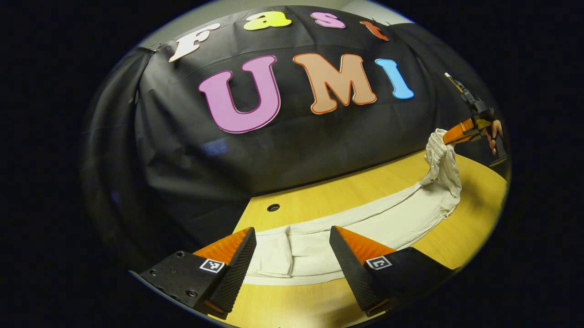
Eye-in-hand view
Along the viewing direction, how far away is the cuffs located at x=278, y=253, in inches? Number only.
11.5
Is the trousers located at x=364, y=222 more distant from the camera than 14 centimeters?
Yes.
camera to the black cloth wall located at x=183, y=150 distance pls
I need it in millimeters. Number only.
480
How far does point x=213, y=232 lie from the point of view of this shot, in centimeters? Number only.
63.4
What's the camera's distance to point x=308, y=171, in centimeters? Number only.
60.6
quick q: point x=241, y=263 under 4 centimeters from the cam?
No.
